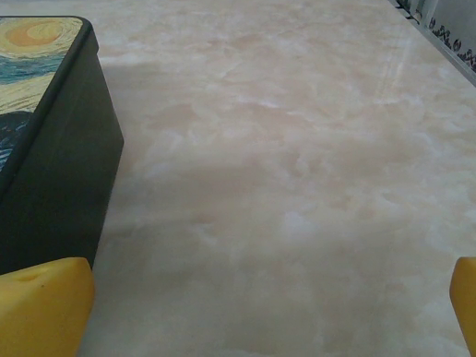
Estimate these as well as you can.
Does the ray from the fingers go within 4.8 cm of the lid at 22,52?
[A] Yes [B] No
B
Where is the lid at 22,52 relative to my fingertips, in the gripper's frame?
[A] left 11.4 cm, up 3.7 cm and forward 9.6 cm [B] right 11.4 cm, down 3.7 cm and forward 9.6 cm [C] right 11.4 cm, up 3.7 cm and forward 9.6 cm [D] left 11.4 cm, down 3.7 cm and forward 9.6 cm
A
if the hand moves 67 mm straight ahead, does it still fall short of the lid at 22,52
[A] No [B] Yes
B
